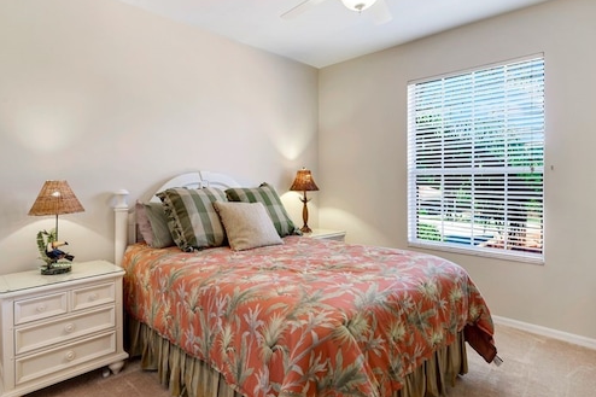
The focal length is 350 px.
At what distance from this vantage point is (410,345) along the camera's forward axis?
68.7 inches

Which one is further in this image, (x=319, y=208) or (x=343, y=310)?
(x=319, y=208)

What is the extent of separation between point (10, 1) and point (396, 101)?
11.2ft

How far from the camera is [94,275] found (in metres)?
2.07

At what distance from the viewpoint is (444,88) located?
11.6 ft

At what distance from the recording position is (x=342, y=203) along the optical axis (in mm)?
4302

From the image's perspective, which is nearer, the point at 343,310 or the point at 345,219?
the point at 343,310

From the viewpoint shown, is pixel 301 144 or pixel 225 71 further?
pixel 301 144

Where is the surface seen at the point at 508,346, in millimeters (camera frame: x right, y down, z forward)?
(1571, 1113, 2835)

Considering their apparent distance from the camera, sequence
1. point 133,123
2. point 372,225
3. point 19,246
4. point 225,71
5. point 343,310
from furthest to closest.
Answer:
point 372,225
point 225,71
point 133,123
point 19,246
point 343,310

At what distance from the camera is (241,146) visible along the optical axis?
3.63 metres

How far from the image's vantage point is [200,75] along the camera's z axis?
10.6ft

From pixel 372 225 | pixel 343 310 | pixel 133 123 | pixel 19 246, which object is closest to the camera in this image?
pixel 343 310

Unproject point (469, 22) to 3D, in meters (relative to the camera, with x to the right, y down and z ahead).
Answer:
(1.55, -1.61, 3.28)

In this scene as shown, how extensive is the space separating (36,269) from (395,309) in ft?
7.39

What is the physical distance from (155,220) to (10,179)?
3.12ft

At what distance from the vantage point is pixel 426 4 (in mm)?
2897

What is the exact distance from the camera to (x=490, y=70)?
10.7 ft

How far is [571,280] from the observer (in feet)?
9.68

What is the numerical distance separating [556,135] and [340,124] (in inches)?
81.4

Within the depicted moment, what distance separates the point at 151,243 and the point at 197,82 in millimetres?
1578

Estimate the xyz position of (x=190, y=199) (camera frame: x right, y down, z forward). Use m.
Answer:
(-0.83, 0.01, 2.62)

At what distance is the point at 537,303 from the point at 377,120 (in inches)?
87.7
